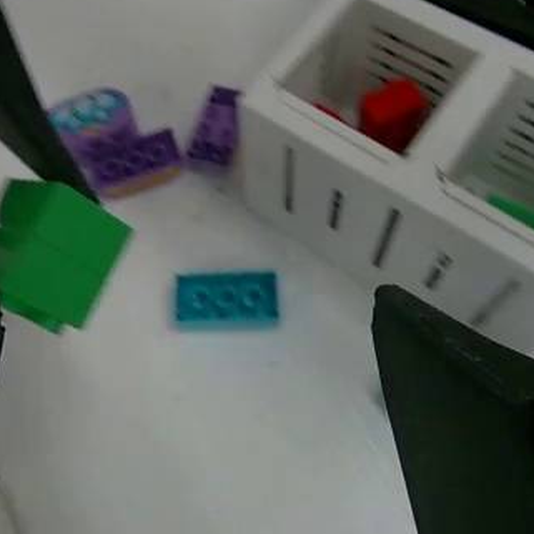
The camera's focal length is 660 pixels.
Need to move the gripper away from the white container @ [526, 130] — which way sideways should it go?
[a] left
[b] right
a

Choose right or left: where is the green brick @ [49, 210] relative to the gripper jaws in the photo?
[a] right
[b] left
b

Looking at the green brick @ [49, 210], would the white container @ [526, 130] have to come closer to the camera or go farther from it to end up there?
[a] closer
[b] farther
a

